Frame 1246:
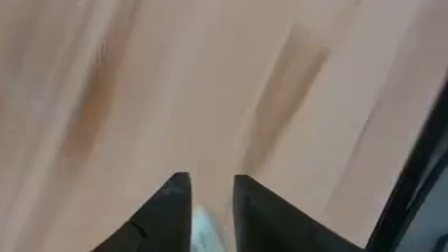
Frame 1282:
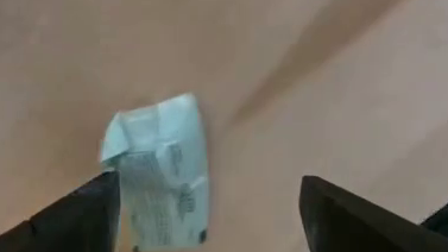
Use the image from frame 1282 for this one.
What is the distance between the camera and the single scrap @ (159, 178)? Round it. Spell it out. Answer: Five inches
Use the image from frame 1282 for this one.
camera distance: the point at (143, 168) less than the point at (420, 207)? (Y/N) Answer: Y
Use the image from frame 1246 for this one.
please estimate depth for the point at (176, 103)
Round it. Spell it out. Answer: Eight inches
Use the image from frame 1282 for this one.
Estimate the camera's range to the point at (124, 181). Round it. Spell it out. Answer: Five inches
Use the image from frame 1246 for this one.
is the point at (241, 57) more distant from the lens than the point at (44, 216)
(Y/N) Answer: Y
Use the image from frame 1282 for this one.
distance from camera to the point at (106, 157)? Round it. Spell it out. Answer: Four inches
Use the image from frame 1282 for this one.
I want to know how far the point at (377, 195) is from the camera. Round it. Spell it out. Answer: Seven inches
